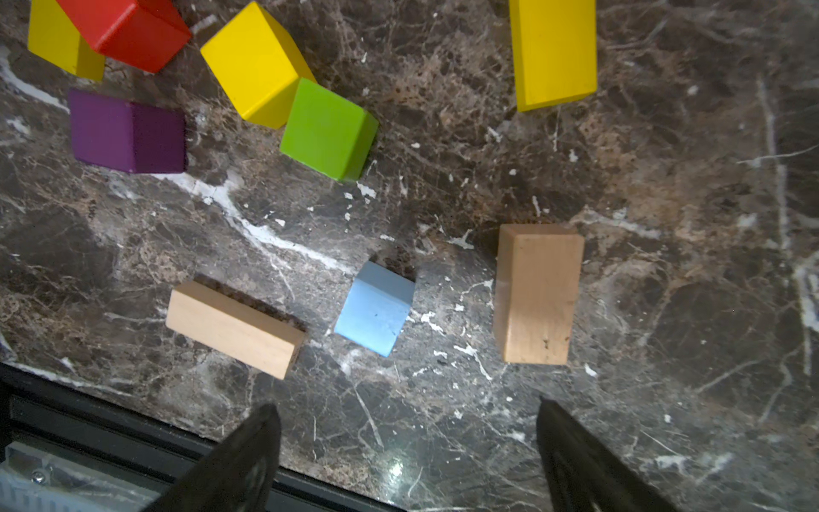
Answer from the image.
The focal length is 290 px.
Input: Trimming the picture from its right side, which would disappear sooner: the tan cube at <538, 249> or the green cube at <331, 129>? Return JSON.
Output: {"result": "the tan cube"}
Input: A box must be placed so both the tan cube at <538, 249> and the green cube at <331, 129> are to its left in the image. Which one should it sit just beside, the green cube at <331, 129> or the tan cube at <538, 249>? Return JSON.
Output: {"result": "the tan cube"}
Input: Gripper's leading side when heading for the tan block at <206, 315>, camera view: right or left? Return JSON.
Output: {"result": "left"}
